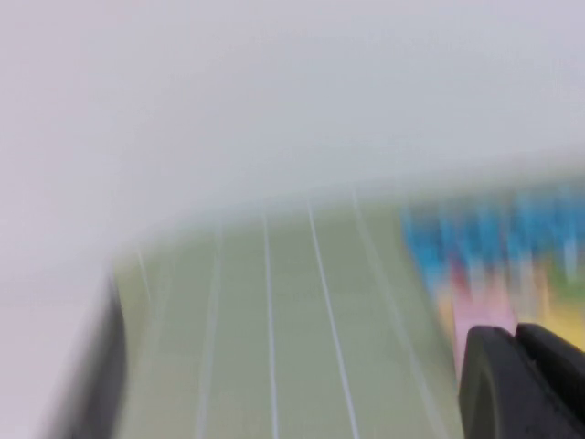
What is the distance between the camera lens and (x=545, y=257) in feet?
1.560

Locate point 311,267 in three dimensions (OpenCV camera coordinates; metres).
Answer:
(0.016, 0.040, 0.523)

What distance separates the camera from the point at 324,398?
37.4 cm

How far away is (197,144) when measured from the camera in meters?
0.604

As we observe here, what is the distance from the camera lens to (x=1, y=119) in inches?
22.72

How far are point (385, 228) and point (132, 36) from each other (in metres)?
0.316

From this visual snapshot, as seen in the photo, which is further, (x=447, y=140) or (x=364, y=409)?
(x=447, y=140)

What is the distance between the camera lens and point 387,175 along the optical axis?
2.089 feet

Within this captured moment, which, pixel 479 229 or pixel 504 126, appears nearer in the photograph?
pixel 479 229

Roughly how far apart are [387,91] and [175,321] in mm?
324

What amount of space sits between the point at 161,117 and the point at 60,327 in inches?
9.37

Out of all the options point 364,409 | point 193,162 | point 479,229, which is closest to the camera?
point 364,409

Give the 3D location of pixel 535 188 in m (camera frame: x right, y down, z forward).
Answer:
(0.257, -0.039, 0.599)

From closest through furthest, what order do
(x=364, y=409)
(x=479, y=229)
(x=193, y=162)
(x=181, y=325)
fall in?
(x=364, y=409), (x=181, y=325), (x=479, y=229), (x=193, y=162)

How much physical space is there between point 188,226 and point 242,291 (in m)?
0.166

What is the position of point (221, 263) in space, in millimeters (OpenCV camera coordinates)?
(-73, 39, 551)

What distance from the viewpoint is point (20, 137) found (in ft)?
1.925

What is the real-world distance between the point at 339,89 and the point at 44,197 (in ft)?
1.127

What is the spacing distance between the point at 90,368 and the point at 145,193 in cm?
19.6

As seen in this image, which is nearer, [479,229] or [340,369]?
[340,369]

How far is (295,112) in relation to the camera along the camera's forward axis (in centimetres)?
59.7

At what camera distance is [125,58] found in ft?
1.832

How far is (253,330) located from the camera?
0.449 metres
